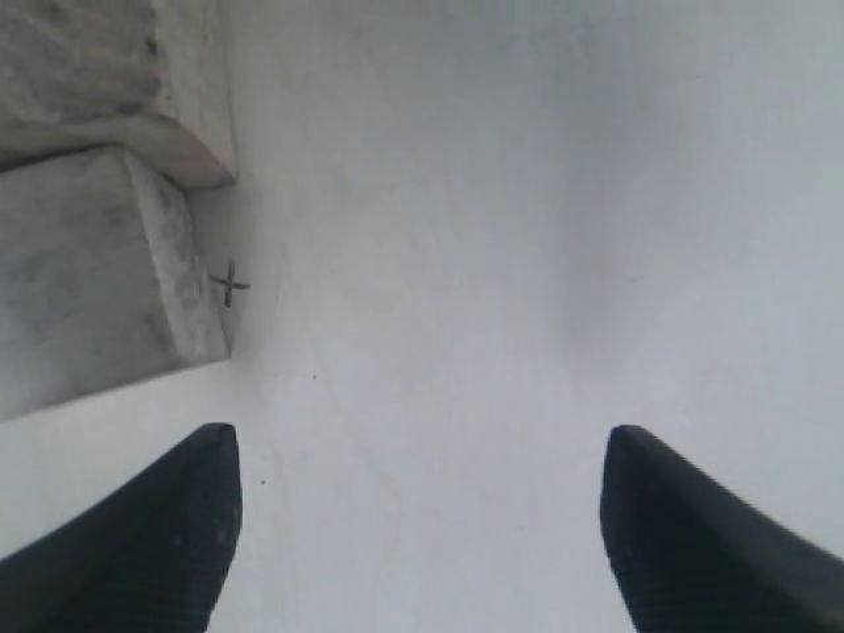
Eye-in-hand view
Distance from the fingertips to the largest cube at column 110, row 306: 0.059 m.
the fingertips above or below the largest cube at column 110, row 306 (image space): Below.
